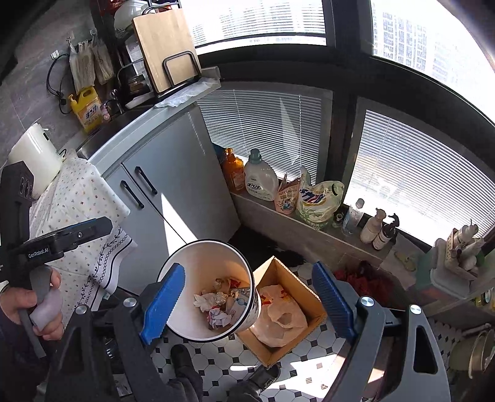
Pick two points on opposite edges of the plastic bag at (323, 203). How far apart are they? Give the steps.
Real span ≈ 15.6 cm
Endpoints: (298, 193), (337, 209)
Apparent span = √((337 − 298)² + (209 − 193)²) = 42 px
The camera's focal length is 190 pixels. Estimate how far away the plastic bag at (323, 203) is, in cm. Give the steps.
Depth = focal length × real span / apparent span = 190 × 15.6 / 42 = 70.6 cm
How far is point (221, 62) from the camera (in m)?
0.522
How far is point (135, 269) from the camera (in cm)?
60.7
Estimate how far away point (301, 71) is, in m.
0.423
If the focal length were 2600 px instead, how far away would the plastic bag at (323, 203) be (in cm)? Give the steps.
Depth = focal length × real span / apparent span = 2600 × 15.6 / 42 = 965.7 cm
